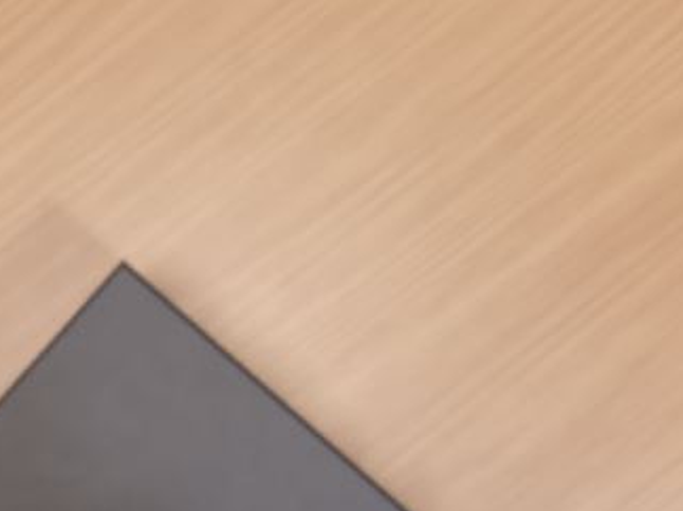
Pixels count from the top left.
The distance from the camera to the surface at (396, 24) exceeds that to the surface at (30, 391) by 34mm.
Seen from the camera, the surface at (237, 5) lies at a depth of 196mm.
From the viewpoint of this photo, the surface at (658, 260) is 197mm away.
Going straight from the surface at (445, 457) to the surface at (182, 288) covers 46mm.
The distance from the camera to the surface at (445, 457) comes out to 192mm.
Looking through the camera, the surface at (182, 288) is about 191mm away.
